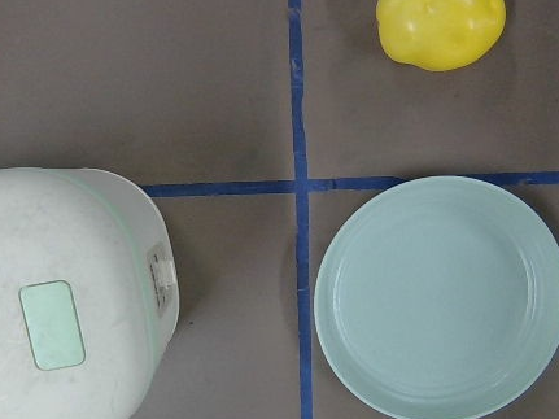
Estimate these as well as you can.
End to end, the button spans about 4.4 cm.
A gripper closing on the button needs an opening of about 2.6 cm.
